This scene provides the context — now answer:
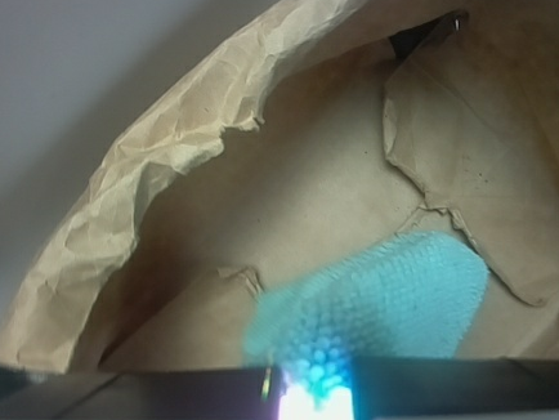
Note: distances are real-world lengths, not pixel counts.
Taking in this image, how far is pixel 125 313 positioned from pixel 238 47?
0.471 feet

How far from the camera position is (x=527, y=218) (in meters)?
0.221

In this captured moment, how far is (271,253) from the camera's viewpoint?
0.749 ft

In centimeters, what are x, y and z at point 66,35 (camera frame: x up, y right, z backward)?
(10.2, -12.4, -25.2)

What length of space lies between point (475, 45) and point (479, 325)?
144 mm

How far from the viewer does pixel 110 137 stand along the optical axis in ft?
0.840

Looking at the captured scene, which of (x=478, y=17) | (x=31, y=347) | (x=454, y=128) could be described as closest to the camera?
(x=31, y=347)

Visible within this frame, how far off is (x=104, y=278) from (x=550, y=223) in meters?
0.219

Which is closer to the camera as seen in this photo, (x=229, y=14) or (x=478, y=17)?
(x=478, y=17)

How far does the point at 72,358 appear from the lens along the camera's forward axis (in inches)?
4.85

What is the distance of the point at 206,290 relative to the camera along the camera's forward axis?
21.9 centimetres

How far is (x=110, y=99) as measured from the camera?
255mm

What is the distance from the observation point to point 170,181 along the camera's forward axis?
130mm

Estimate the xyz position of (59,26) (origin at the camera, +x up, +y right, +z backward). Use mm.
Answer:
(107, -127, -251)

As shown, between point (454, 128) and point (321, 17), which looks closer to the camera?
point (321, 17)

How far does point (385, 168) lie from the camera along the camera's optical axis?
0.231m

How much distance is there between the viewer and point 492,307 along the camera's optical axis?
21.8 cm

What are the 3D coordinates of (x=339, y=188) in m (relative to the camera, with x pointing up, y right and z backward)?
(0.012, 0.032, -0.232)

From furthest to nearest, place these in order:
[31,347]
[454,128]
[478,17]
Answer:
[454,128] > [478,17] > [31,347]

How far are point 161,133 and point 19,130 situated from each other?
0.168 meters

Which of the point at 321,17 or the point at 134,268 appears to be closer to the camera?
the point at 321,17

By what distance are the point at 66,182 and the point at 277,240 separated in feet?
0.432

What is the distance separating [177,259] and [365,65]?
0.468ft
